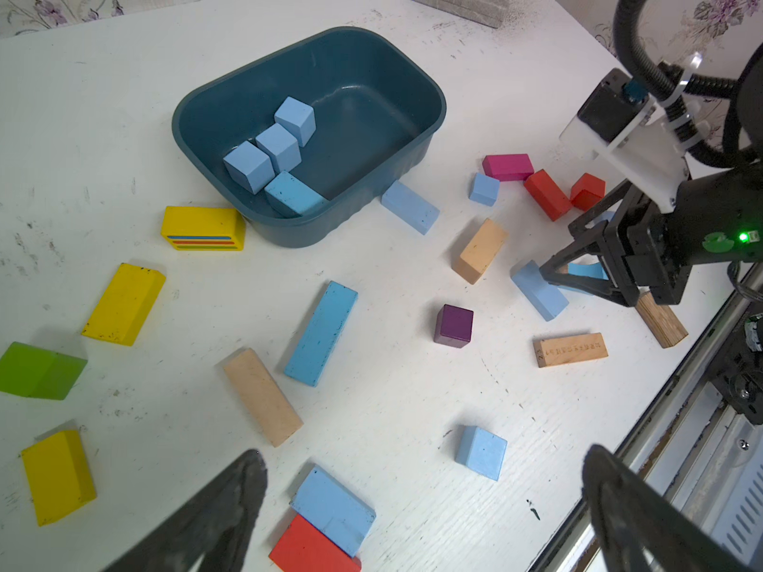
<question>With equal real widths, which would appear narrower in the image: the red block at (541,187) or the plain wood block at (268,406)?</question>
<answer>the red block</answer>
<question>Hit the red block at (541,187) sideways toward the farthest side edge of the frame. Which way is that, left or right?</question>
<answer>left</answer>
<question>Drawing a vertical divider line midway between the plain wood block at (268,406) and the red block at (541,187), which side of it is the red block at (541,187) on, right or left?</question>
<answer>right</answer>
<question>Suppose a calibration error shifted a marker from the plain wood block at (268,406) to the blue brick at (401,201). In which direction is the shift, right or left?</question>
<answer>right</answer>
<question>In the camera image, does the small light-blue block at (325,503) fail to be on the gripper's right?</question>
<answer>yes</answer>
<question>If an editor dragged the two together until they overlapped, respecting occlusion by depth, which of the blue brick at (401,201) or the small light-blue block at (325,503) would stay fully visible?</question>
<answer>the small light-blue block</answer>
